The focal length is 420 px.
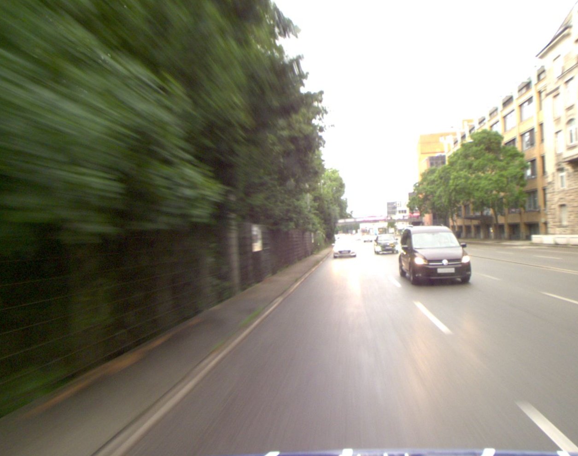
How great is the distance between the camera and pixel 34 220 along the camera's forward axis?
3.35 metres

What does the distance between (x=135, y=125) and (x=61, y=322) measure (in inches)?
114

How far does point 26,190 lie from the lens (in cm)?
351

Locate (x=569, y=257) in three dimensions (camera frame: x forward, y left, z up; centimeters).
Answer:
(1935, -1424, -151)

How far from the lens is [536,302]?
8496mm

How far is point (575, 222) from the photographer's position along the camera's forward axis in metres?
32.8

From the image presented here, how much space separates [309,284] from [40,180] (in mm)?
12160

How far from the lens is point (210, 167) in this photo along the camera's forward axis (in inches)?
299

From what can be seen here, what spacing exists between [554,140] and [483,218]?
37.4 metres

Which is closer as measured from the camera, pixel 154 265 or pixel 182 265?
pixel 154 265

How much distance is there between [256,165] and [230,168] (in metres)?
1.70

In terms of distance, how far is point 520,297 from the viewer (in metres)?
9.34

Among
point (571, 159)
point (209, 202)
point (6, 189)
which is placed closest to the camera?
point (6, 189)

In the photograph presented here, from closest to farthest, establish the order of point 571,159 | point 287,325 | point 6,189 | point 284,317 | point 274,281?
point 6,189 → point 287,325 → point 284,317 → point 274,281 → point 571,159

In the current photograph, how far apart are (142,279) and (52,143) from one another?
4.38m

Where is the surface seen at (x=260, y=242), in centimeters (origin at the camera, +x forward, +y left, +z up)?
(1451, 83, -51)

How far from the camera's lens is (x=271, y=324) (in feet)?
27.4

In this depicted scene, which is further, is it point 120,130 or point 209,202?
point 209,202

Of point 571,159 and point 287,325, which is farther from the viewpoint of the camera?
point 571,159

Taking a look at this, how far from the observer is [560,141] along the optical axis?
3549cm

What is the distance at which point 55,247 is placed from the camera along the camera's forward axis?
3716 mm

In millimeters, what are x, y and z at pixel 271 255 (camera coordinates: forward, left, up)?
(16479, 521, -1093)

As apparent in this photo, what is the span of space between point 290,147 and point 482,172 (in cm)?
3744
